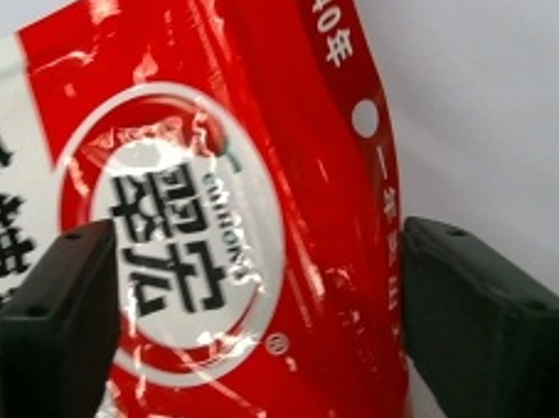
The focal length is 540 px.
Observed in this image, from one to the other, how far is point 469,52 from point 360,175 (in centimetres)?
4.9

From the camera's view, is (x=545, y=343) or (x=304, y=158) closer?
(x=545, y=343)

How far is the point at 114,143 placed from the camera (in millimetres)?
150

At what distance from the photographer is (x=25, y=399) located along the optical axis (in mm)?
65

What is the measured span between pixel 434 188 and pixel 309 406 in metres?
0.063

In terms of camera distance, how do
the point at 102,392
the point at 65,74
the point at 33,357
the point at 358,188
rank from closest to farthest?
the point at 33,357, the point at 102,392, the point at 358,188, the point at 65,74

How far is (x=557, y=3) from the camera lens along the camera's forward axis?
14.9cm

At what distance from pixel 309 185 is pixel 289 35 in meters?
0.040

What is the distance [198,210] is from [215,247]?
11mm

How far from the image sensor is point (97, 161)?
15.0cm

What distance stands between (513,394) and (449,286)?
1.8 cm

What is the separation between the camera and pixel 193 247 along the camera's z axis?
14.0cm

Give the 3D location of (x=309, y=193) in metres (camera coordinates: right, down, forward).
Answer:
(0.007, -0.004, 0.133)

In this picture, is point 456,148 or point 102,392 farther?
point 456,148

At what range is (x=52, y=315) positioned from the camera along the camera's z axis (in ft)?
0.216

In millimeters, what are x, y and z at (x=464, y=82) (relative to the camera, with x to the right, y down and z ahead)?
(48, -33, 147)

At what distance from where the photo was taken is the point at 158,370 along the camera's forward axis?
13.5 cm

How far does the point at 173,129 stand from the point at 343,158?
0.048 metres

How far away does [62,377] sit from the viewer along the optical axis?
2.56 inches

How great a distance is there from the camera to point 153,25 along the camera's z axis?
0.152 meters

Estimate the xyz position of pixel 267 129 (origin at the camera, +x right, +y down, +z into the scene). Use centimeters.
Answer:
(-0.4, -2.1, 13.9)

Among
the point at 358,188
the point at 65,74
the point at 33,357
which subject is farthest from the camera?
the point at 65,74

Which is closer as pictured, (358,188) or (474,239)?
(474,239)
